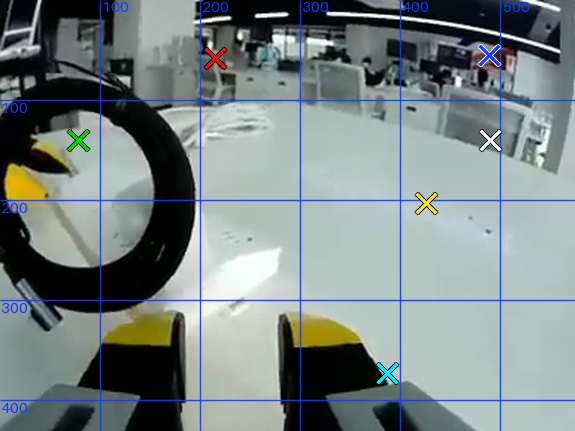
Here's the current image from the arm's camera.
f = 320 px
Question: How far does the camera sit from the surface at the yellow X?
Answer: 37 centimeters

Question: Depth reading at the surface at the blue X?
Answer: 403 centimeters

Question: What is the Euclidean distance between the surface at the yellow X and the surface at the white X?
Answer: 114 centimeters

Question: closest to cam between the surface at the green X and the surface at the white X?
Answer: The surface at the green X

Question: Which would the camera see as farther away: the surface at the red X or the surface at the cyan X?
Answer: The surface at the red X

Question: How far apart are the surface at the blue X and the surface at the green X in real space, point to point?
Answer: 582 centimeters

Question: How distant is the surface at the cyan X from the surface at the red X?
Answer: 354 centimeters

